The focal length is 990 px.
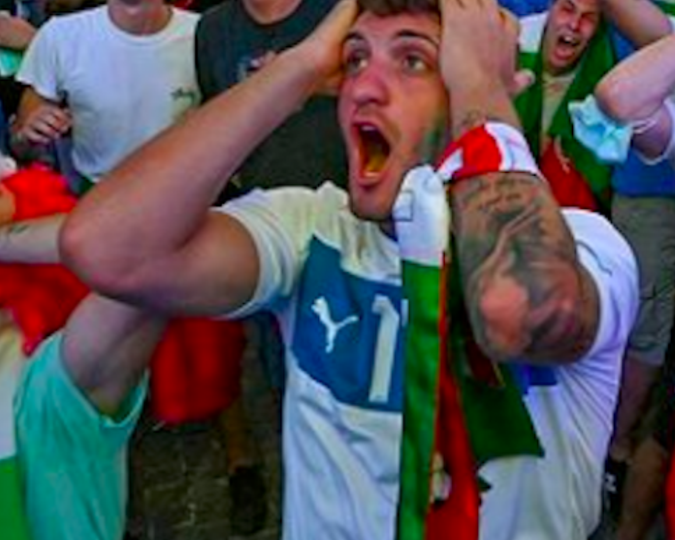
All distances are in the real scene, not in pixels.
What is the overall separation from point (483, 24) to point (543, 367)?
1.98ft

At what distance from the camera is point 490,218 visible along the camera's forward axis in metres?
1.47

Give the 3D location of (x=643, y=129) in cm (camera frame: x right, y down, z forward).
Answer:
(89, -42, 288)

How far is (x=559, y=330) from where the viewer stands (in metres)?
1.45

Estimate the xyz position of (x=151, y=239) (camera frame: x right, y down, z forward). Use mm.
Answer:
(-314, -54, 1662)

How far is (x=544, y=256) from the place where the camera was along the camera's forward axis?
1.44 m

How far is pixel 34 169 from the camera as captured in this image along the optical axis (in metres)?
2.39

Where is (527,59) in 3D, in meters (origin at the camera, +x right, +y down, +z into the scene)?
(0.80, -0.89, 4.13)

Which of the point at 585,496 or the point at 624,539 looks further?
the point at 624,539

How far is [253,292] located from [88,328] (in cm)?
31

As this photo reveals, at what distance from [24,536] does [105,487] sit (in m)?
0.19

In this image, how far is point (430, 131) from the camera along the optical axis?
1.73 m

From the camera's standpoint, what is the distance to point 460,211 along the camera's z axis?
1.51m

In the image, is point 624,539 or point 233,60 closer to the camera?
point 624,539

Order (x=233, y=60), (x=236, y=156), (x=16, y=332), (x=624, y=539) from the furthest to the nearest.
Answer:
(x=233, y=60), (x=624, y=539), (x=16, y=332), (x=236, y=156)

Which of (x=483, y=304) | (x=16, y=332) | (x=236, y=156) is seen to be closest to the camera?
(x=483, y=304)

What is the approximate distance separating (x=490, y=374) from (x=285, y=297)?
0.51m

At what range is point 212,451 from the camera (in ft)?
15.7

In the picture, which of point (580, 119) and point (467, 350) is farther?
point (580, 119)

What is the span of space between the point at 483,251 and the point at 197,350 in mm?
2552

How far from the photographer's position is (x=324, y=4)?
171 inches

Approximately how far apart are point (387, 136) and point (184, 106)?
275 centimetres

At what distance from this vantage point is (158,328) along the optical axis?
6.15 feet
